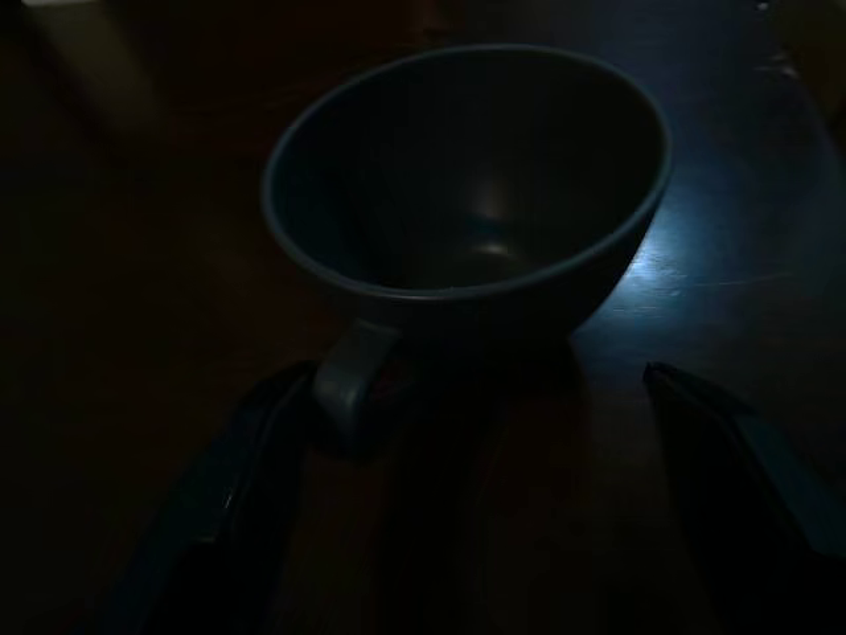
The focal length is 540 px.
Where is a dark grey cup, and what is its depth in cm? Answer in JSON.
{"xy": [468, 211], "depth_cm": 17.0}
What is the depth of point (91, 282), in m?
0.224
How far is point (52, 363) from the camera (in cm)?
19.4
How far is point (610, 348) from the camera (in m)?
0.157
